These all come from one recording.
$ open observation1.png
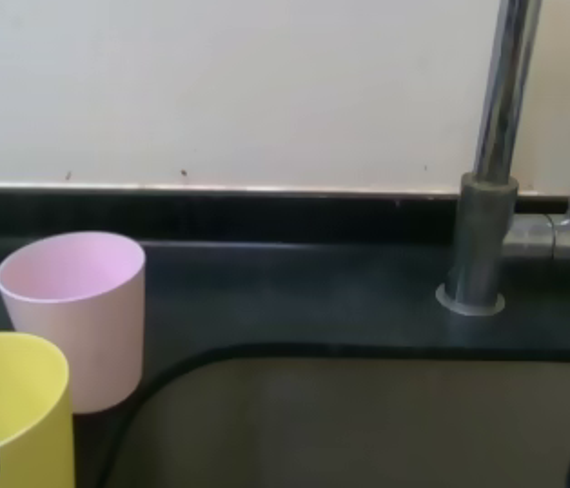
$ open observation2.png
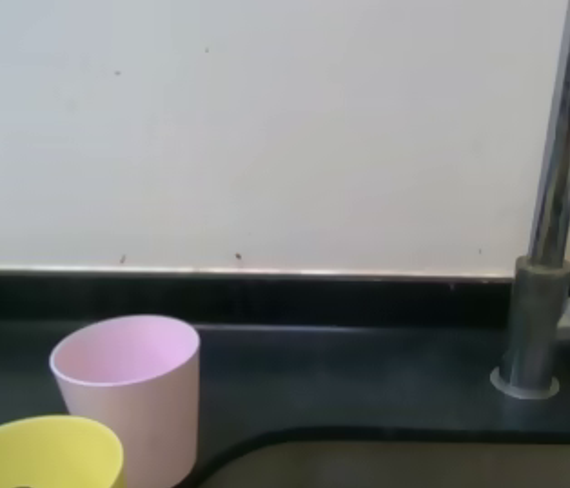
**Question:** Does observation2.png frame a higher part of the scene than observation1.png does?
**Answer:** yes

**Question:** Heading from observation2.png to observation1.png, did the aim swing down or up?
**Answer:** down

